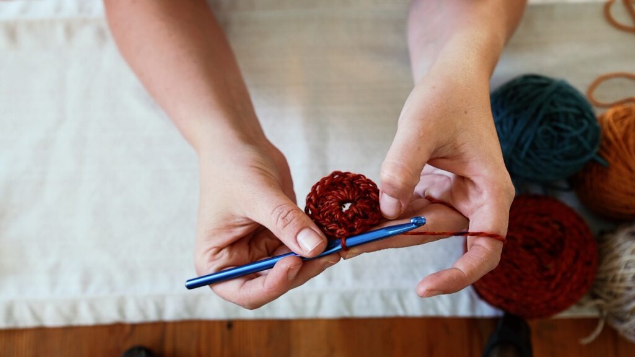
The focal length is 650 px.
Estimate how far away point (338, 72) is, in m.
0.558
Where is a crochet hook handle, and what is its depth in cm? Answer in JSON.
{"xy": [328, 251], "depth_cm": 37.8}
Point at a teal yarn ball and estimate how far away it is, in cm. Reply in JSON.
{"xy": [544, 127], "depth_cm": 47.8}
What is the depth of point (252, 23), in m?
0.573
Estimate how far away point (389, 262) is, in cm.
51.9
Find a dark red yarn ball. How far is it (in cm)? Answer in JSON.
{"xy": [541, 260], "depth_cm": 48.3}
